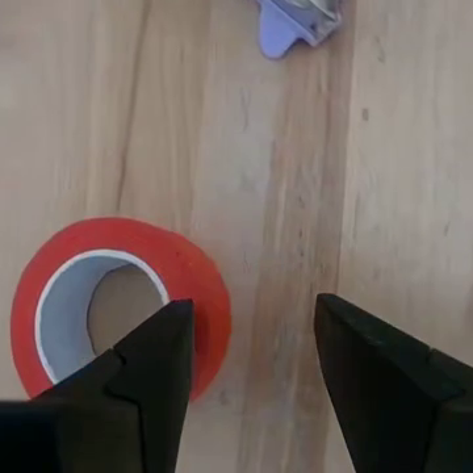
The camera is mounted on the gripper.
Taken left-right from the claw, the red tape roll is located 4 cm to the left.
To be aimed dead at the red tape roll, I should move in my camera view up.
